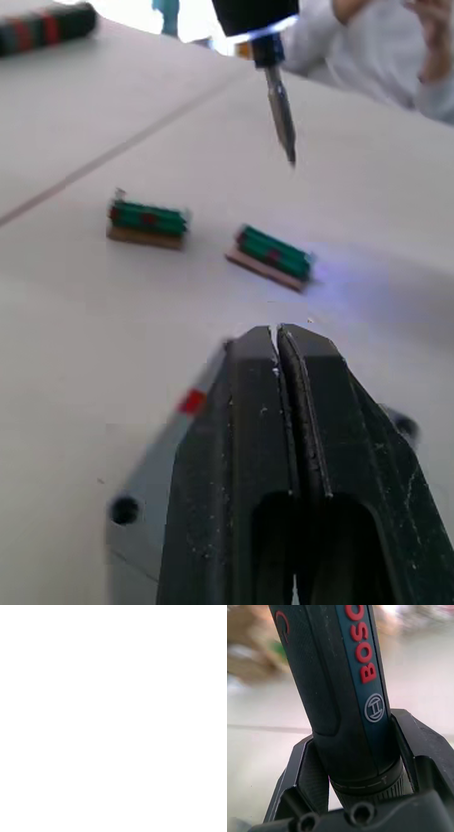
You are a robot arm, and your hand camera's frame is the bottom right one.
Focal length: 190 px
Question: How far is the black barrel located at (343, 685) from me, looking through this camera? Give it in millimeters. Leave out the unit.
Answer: 58

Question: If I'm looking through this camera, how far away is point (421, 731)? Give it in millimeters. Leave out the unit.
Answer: 64

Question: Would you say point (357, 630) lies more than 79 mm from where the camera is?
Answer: No.

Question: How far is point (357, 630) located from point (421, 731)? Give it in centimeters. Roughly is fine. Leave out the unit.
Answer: 4

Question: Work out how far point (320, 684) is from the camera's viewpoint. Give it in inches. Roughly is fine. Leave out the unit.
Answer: 2

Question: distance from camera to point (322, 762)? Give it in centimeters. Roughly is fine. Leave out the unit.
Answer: 8

